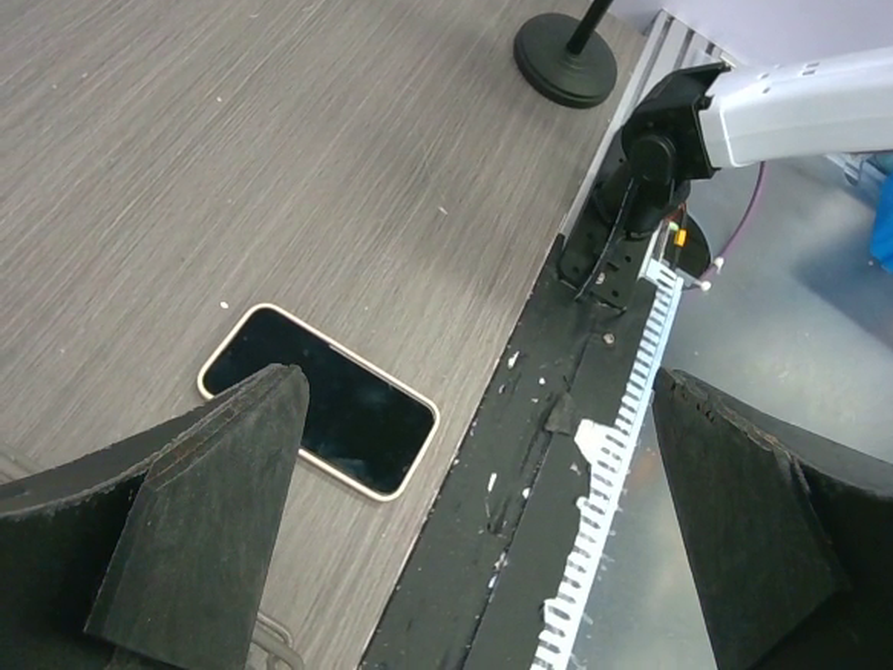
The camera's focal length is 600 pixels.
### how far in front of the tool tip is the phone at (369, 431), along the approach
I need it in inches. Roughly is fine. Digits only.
4

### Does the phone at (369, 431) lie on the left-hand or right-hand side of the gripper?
left

